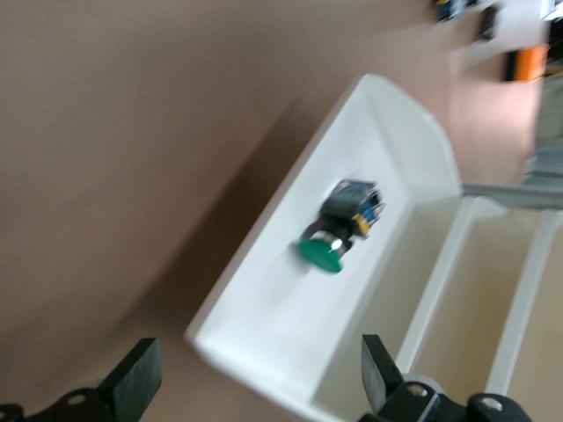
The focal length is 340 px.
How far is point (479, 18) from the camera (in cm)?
67.1
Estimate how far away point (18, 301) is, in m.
0.213
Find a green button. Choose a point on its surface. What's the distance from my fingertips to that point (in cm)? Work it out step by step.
Where the fingertips would meet: pixel (262, 343), depth ≈ 16.4 cm
Green button: pixel (315, 251), depth ≈ 27.0 cm
Ahead = object depth − fingertip depth = 27.0 − 16.4 = 10.6 cm
Right of the fingertips ≈ 3.5 cm
Down from the fingertips ≈ -3.4 cm
Total distance = √(ahead² + right² + down²) = √(10.6² + 3.5² + (-3.4)²) = 11.7 cm
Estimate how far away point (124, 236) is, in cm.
25.4
